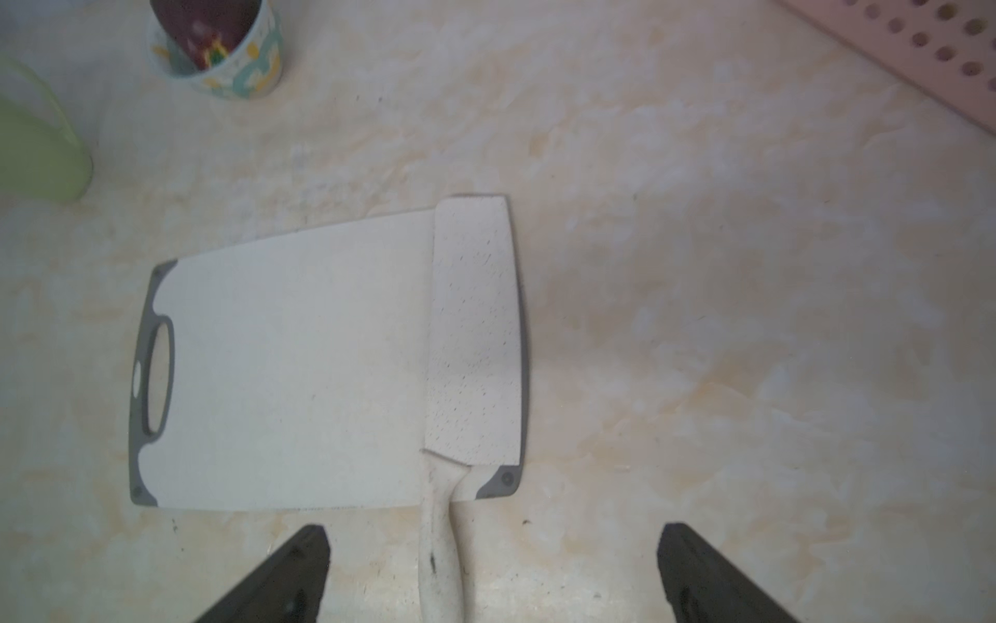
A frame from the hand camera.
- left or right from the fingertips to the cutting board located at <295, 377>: Left
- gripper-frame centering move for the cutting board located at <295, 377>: Left by 15.2 cm, down by 6.9 cm
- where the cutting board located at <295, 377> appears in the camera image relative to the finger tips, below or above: Above
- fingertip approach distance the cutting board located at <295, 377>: 15.7 cm
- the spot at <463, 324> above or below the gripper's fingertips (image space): Above
